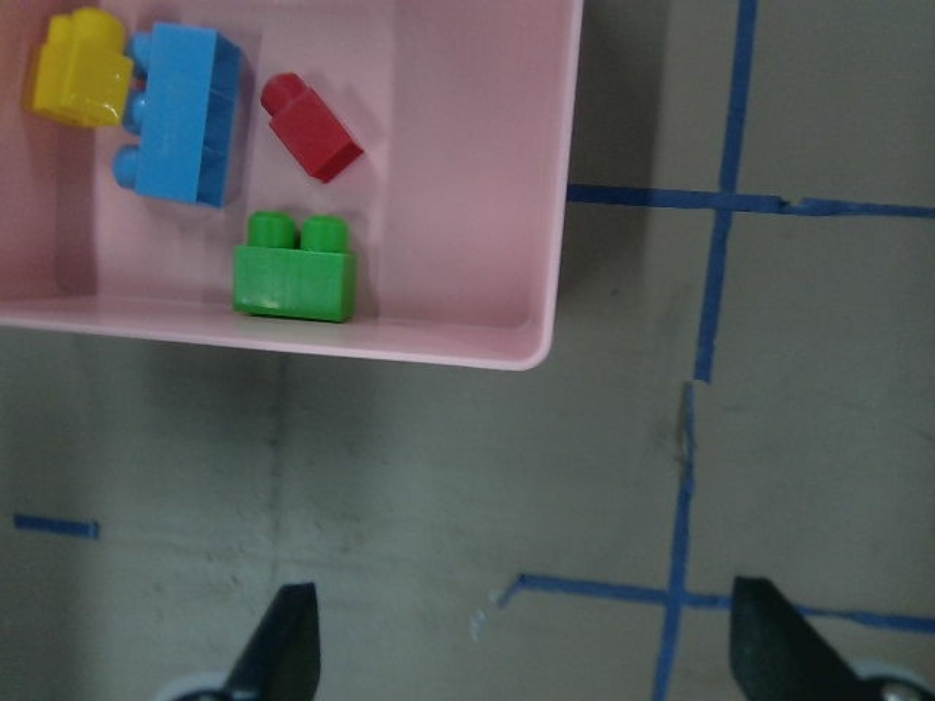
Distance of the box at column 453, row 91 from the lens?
39.2 cm from the camera.
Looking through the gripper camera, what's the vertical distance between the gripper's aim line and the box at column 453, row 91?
That's 18.1 cm up, gripper frame.
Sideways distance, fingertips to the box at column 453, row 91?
Around 2.2 cm left.
